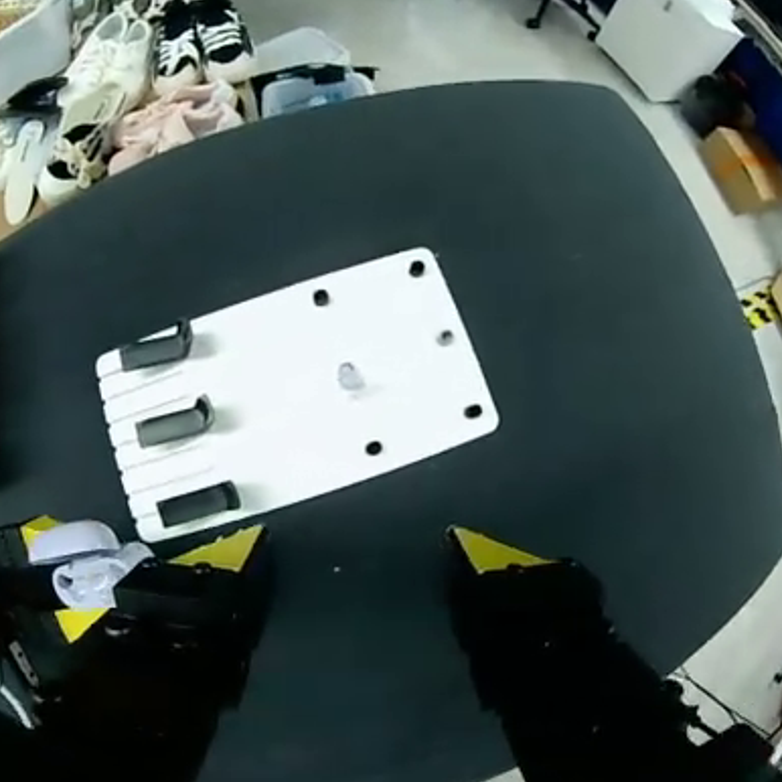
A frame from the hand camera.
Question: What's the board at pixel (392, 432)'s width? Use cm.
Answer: 16.0

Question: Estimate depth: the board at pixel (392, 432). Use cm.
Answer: 31.5

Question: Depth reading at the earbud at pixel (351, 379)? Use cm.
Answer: 29.5

